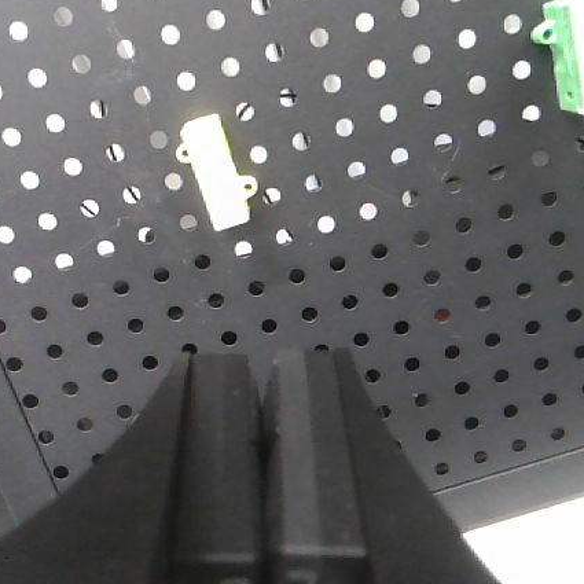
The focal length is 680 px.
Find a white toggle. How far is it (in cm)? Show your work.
Pixel: (219, 171)
Edge pixels: (191, 119), (244, 223)
Span in the image = sqrt((244 - 191)^2 + (223 - 119)^2) = 117 px
Physical span ≈ 3.8 cm
Distance = focal length * physical span / span in the image = 680 * 3.8 / 117 = 22.1 cm
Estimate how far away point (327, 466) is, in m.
0.081
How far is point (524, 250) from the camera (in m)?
0.249
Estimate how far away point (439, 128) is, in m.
0.236
